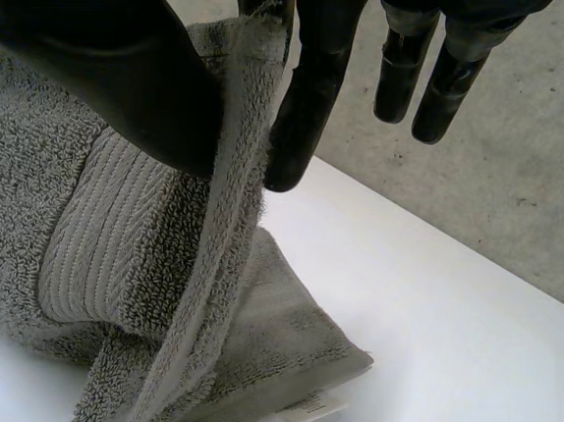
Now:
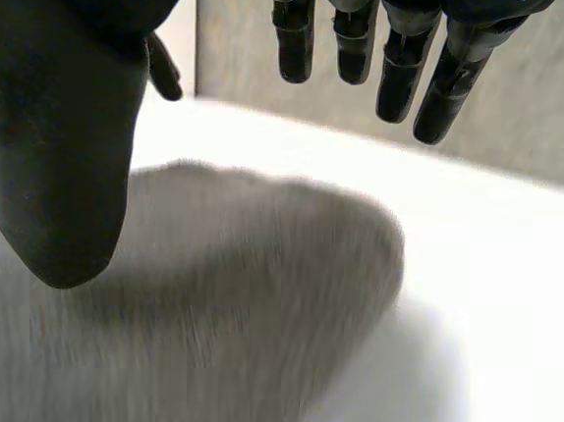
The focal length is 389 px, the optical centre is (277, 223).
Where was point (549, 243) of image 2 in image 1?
[327, 221]
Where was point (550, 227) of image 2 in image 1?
[338, 212]
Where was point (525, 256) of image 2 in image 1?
[302, 224]
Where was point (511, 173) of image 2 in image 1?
[344, 171]
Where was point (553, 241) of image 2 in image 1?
[331, 221]
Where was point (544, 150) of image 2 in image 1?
[368, 159]
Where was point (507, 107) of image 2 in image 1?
[350, 120]
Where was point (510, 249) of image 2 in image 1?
[295, 218]
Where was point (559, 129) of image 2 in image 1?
[379, 145]
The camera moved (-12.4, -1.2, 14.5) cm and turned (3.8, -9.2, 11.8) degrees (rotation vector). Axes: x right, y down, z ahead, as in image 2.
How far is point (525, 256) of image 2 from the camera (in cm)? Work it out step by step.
Same point in image 1: (302, 224)
Lens distortion: small
With the camera's turn undone = (302, 224) rotated by (-3.8, 9.2, -11.8) degrees = (368, 238)
Parallax in x = 368 - 525 = -157 px
Pixels from centre = 368 - 277 = 91 px
Depth = (focal length * move right - pixels from centre * move ahead) / parallax = (389 * (-12.4) - 91 * 14.5) / (-157) = (-4823.6 - 1319.5) / (-157) = -6143.1 / (-157) = 39.1 cm
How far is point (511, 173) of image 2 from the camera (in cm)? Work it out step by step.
Same point in image 1: (344, 171)
Lens distortion: small
With the camera's turn undone = (344, 171) rotated by (-3.8, 9.2, -11.8) degrees = (399, 176)
Parallax in x = 399 - 511 = -112 px
Pixels from centre = 399 - 277 = 122 px
Depth = (focal length * move right - pixels from centre * move ahead) / parallax = (389 * (-12.4) - 122 * 14.5) / (-112) = (-4823.6 - 1769) / (-112) = -6592.6 / (-112) = 58.9 cm
